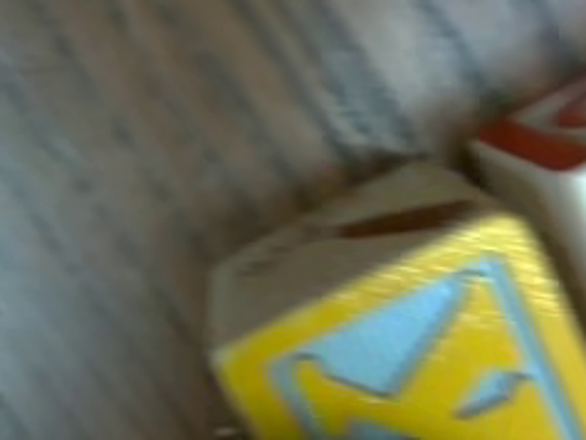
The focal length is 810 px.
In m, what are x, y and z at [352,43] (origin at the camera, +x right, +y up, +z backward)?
(0.006, 0.020, -0.098)

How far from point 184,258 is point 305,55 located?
29mm

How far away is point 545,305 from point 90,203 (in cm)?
5.5

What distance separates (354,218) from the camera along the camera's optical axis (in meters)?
0.091

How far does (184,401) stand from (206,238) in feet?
0.076

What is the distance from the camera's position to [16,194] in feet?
0.324

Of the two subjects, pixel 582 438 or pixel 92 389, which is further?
pixel 92 389

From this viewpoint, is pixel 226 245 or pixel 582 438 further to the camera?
pixel 226 245

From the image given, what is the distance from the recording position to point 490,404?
0.250 feet

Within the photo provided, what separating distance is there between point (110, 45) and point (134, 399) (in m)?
0.046

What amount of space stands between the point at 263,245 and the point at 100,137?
24 mm

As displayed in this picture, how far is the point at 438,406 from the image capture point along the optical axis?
0.076m

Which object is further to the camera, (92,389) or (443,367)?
(92,389)

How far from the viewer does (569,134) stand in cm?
8.3

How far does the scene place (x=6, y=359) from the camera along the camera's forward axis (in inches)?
4.07

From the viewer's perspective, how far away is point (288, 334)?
0.074 metres

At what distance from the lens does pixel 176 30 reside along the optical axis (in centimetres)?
9.6

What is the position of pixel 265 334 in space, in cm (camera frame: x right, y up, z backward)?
(-0.3, -1.1, -7.4)

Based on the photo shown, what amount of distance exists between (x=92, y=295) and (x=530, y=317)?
0.055m

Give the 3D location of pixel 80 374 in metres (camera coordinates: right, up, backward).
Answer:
(-0.029, -0.021, -0.105)

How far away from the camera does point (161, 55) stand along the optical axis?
9.6cm
